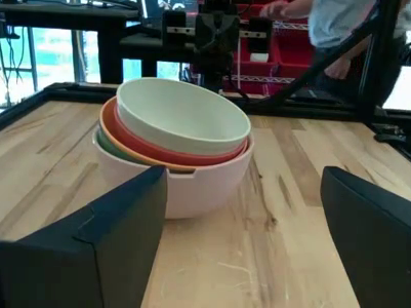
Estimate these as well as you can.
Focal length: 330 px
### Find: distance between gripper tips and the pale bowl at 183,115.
31.1 cm

